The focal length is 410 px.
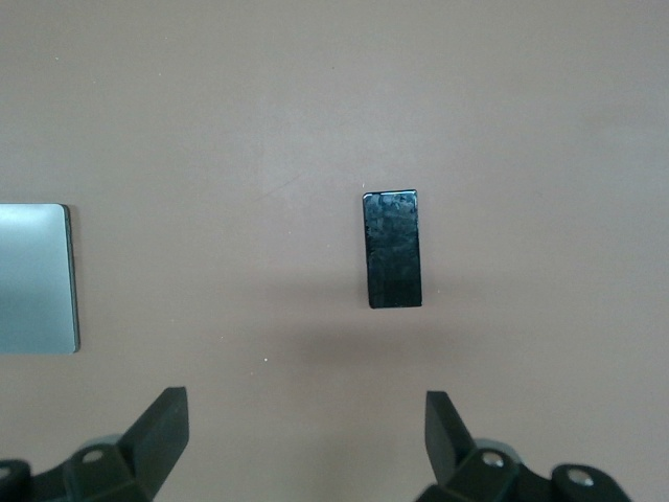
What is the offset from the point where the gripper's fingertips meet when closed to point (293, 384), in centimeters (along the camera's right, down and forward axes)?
(-5.1, 12.7, 40.9)

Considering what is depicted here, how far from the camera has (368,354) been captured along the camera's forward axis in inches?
22.24

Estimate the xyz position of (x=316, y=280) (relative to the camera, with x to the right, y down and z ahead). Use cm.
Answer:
(-2.9, 3.9, 55.6)

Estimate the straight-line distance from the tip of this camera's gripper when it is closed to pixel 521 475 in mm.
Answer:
85

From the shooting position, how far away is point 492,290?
21.67 inches

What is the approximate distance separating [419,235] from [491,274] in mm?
112

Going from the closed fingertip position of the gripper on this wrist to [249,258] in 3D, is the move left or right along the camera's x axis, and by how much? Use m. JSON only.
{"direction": "left", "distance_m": 0.109}

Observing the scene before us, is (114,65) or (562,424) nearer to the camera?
(114,65)

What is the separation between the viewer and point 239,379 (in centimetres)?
57.4

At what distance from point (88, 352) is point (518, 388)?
2.014 feet

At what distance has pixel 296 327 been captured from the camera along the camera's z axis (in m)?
0.564

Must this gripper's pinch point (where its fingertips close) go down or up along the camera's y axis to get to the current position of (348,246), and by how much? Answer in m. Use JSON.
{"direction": "up", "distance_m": 0.068}

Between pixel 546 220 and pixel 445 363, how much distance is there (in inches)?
9.33

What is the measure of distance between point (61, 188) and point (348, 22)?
44.7 cm

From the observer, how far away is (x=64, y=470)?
0.101 m

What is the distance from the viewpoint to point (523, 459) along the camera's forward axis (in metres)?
0.574

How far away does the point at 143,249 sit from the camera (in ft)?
1.826

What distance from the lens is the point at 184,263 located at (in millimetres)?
557

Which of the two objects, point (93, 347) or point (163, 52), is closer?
point (163, 52)

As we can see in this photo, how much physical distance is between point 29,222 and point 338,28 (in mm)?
488

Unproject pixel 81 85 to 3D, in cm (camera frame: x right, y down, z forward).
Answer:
(-34.2, -22.4, 53.5)

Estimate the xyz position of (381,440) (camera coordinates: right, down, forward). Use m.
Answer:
(0.063, 0.270, 0.578)

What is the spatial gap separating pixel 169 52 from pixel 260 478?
60.7 centimetres

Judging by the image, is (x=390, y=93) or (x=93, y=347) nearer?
(x=390, y=93)

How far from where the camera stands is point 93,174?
0.547 meters
